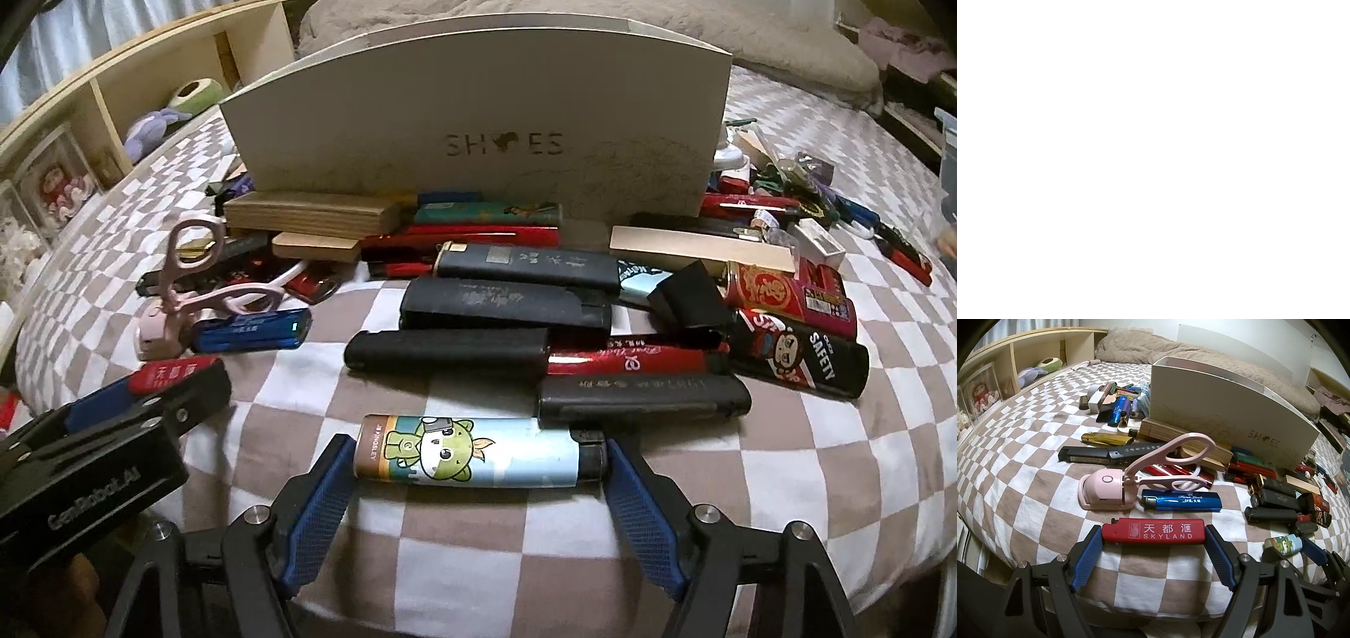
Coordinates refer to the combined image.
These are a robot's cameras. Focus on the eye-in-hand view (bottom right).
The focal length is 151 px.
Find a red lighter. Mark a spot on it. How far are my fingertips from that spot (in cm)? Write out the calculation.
Where the fingertips would meet: at (1151, 526), depth ≈ 13.1 cm
Red lighter: at (1153, 531), depth ≈ 10.5 cm
Forward = object depth - fingertip depth = 10.5 - 13.1 = -2.6 cm
Right of the fingertips ≈ 0.2 cm
Down from the fingertips ≈ -0.3 cm
Total distance = √(forward² + right² + down²) = √((-2.6)² + 0.2² + (-0.3)²) = 2.6 cm
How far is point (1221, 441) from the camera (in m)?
0.200
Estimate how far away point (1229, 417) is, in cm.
16.6
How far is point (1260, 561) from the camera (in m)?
0.108
